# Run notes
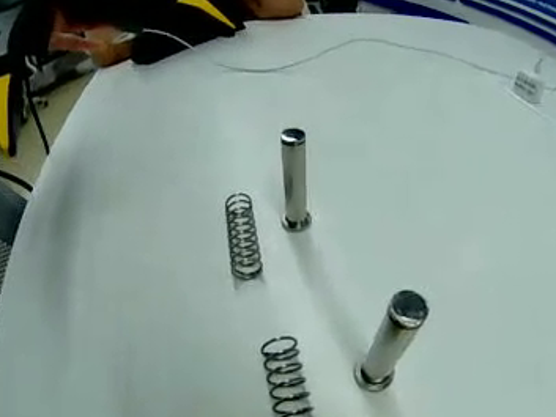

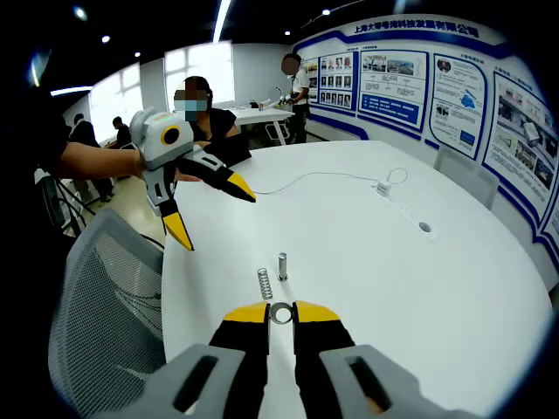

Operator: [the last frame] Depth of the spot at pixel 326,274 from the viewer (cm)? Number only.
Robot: 29
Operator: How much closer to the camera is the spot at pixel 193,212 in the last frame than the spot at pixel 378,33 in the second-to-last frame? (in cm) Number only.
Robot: 11
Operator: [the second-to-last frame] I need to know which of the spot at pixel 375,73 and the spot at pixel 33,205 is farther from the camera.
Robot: spot at pixel 375,73
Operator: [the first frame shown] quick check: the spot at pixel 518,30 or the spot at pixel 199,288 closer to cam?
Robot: spot at pixel 199,288
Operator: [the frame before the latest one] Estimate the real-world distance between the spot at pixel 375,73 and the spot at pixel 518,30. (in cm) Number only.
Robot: 232
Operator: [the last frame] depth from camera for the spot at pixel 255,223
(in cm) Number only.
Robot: 40
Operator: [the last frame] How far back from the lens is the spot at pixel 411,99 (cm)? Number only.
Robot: 144
